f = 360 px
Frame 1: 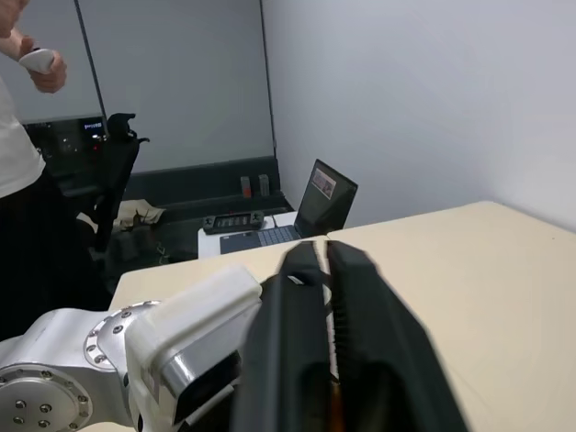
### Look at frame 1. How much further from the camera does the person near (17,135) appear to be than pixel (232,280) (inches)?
26.8 inches

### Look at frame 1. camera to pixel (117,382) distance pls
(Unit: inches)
6.5 inches

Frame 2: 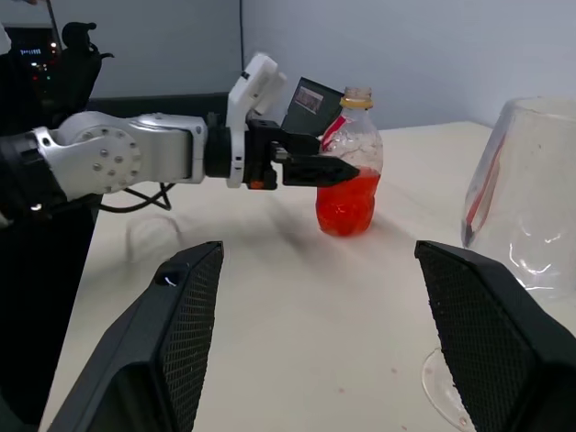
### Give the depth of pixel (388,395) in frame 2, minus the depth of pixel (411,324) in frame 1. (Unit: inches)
6.3 inches

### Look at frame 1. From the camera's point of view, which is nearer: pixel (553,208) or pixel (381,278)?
Pixel (381,278)

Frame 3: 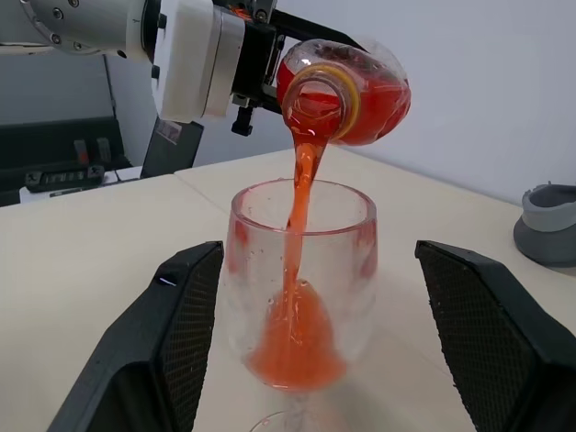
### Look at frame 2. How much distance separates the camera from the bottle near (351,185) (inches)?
14.5 inches

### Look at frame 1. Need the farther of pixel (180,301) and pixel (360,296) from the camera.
Pixel (180,301)

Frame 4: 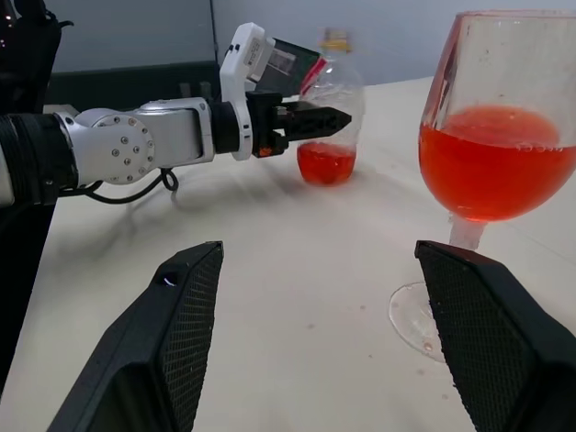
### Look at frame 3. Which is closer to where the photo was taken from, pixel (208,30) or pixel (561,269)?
Pixel (208,30)

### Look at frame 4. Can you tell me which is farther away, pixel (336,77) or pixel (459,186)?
Pixel (336,77)

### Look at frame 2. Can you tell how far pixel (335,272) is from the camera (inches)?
13.2 inches

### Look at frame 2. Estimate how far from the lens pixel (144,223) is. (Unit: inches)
16.2 inches

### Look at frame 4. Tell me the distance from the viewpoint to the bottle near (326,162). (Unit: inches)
15.3 inches

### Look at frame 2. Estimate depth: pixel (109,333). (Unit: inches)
2.5 inches

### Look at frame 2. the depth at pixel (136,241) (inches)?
14.7 inches

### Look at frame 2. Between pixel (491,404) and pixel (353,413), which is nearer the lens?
Pixel (491,404)

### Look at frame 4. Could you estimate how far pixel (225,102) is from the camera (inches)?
13.5 inches

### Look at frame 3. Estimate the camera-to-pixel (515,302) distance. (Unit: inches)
2.6 inches

